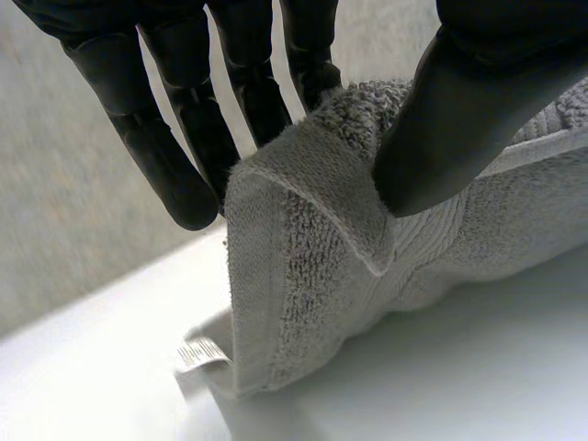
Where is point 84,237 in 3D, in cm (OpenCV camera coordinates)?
(-35.6, 2.4, 60.8)

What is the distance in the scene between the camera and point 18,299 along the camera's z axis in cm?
57.0

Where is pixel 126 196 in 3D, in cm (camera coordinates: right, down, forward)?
(-29.8, -4.8, 63.5)

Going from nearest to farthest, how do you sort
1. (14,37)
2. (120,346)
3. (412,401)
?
1. (412,401)
2. (120,346)
3. (14,37)

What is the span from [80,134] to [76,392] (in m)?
0.413

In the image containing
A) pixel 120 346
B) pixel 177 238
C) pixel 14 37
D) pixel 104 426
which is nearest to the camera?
pixel 104 426

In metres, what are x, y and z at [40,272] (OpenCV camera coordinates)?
(-0.413, 0.079, 0.581)

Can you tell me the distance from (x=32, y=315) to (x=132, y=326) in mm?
261

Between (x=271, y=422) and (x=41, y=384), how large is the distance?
0.978ft

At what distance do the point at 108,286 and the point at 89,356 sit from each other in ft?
0.777

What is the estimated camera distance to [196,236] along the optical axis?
27.89 inches

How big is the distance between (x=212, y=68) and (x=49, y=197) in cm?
36.6

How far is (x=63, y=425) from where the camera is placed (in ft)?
1.028

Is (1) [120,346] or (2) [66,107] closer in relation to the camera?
(1) [120,346]

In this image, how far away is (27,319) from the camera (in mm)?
578

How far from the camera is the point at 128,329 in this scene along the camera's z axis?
446 millimetres

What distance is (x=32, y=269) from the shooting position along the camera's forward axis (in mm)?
574

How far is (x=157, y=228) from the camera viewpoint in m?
0.670

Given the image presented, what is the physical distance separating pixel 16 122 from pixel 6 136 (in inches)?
0.97

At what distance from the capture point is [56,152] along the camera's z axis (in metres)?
0.571

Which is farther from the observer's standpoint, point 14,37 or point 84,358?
point 14,37

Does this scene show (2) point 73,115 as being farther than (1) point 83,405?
Yes

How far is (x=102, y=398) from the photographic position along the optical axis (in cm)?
33.2
